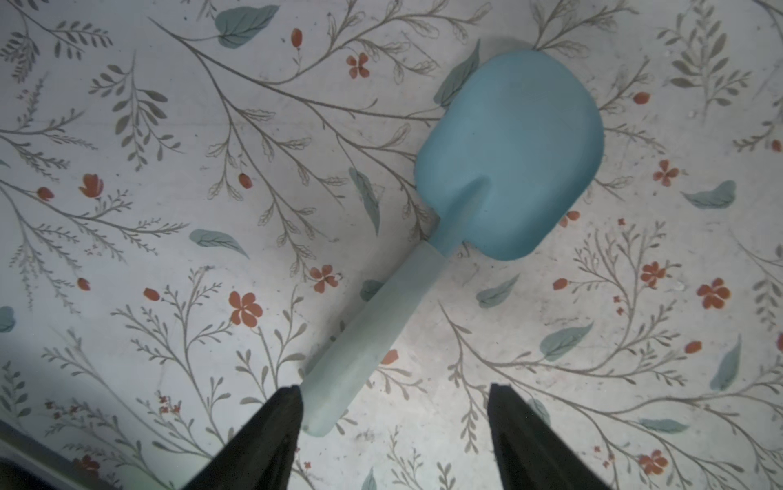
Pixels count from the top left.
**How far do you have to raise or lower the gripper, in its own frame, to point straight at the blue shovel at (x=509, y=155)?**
The up/down move of the end effector in its own frame that lines it up with the blue shovel at (x=509, y=155) is 64 millimeters up.

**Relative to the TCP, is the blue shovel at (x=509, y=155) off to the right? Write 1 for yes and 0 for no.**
1

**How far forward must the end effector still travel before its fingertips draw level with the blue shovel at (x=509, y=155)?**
In the gripper's forward direction, the gap from the tips to the blue shovel at (x=509, y=155) measures 76 millimeters.

